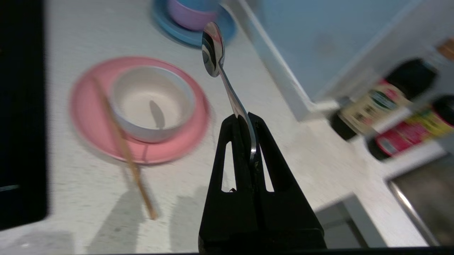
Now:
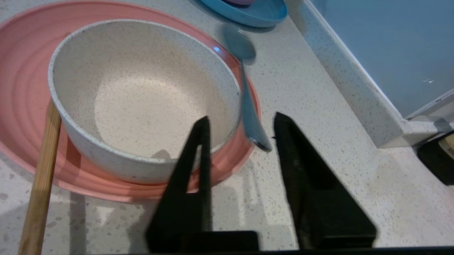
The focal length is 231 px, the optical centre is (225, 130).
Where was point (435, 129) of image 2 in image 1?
[336, 105]
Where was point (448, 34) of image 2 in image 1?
[326, 48]
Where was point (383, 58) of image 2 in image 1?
[298, 61]
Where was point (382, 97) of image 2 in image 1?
[298, 88]
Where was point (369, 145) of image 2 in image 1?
[292, 120]
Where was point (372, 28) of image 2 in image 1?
[291, 40]
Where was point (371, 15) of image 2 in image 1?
[290, 31]
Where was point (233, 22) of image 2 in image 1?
[196, 44]
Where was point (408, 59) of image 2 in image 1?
[310, 63]
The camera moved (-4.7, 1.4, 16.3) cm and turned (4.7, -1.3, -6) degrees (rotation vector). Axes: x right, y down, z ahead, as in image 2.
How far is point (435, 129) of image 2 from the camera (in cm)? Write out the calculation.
In image 1: (336, 105)
Lens distortion: small
Without the rotation = (336, 105) rotated by (-4.7, 1.3, 6) degrees = (343, 136)
Shift in x = 343 - 435 = -92 px
Pixels from centre = 343 - 225 = 118 px
Depth = (focal length * move right - pixels from centre * move ahead) / shift = (231 * (-4.7) - 118 * 16.3) / (-92) = (-1085.7 - 1923.4) / (-92) = -3009.1 / (-92) = 32.7 cm
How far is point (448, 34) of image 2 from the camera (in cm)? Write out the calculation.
In image 1: (326, 48)
Lens distortion: small
Without the rotation = (326, 48) rotated by (-4.7, 1.3, 6) degrees = (337, 79)
Shift in x = 337 - 448 = -111 px
Pixels from centre = 337 - 225 = 112 px
Depth = (focal length * move right - pixels from centre * move ahead) / shift = (231 * (-4.7) - 112 * 16.3) / (-111) = (-1085.7 - 1825.6) / (-111) = -2911.3 / (-111) = 26.2 cm
